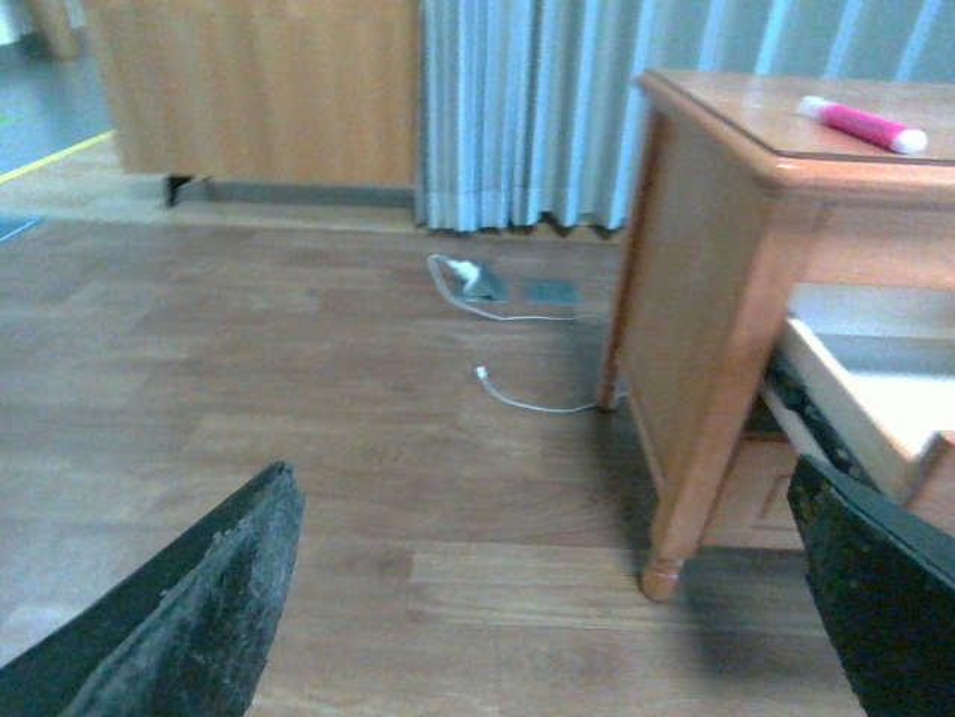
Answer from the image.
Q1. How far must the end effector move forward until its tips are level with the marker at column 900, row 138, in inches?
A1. 13.3 in.

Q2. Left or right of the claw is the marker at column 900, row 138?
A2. Right.

